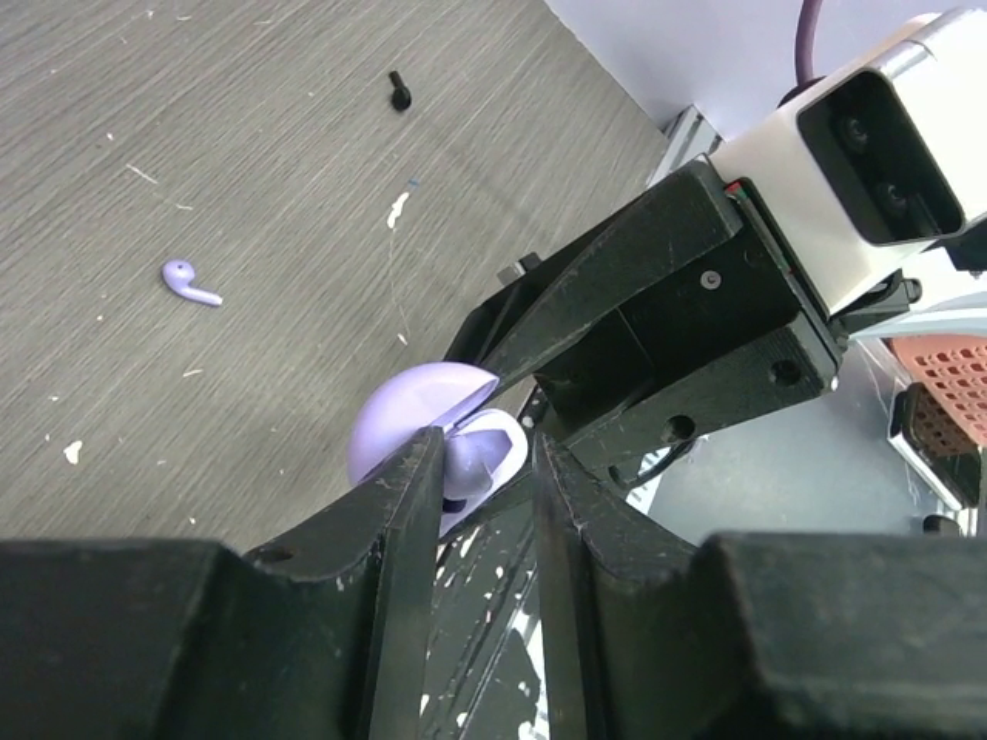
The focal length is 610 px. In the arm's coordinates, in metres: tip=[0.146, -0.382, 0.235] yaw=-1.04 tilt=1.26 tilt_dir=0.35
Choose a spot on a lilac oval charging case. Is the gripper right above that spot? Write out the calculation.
Lilac oval charging case: at (437, 393)
Spot straight below the gripper: (461, 449)
Error right in the picture ≈ -0.011 m
Error up in the picture ≈ 0.011 m
Picture right, in the arm's axes = (cos(yaw), sin(yaw)) = (cos(-1.04), sin(-1.04)) = (0.506, -0.862)
Picture up, in the arm's axes = (-sin(yaw), cos(yaw)) = (0.862, 0.506)
Move = error right × picture right + error up × picture up = -0.011 × (0.506, -0.862) + 0.011 × (0.862, 0.506) = (0.004, 0.015) m
New position = tip + move = (0.146, -0.382) + (0.004, 0.015) = (0.150, -0.367) m
Length of the move = √(0.004² + 0.015²) = 0.016 m
Lined up (within 0.02 m)? 0.016 < 0.02, so yes
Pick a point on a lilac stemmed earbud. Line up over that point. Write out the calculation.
Lilac stemmed earbud: at (176, 270)
Spot straight below the gripper: (461, 449)
Error right in the picture ≈ -0.074 m
Error up in the picture ≈ 0.120 m
Picture right, in the arm's axes = (cos(yaw), sin(yaw)) = (cos(-1.04), sin(-1.04)) = (0.506, -0.862)
Picture up, in the arm's axes = (-sin(yaw), cos(yaw)) = (0.862, 0.506)
Move = error right × picture right + error up × picture up = -0.074 × (0.506, -0.862) + 0.120 × (0.862, 0.506) = (0.066, 0.125) m
New position = tip + move = (0.146, -0.382) + (0.066, 0.125) = (0.212, -0.257) m
Length of the move = √(0.066² + 0.125²) = 0.141 m
Lined up before the move (within 0.02 m)? 0.141 ≥ 0.02, so no
